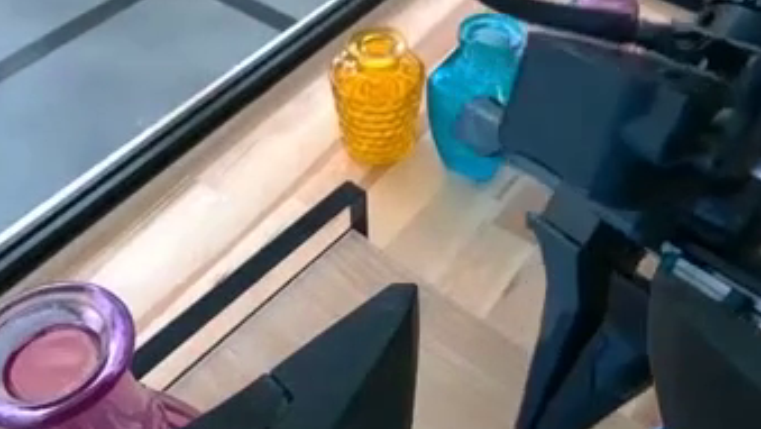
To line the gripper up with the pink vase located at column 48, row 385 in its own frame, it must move 3.3 cm down.
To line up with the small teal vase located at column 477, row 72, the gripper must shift left.
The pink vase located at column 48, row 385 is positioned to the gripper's left.
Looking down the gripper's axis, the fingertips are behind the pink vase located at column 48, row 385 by 2.9 cm.
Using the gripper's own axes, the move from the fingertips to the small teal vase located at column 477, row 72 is 1.3 cm left, 4.3 cm down and 41.6 cm forward.
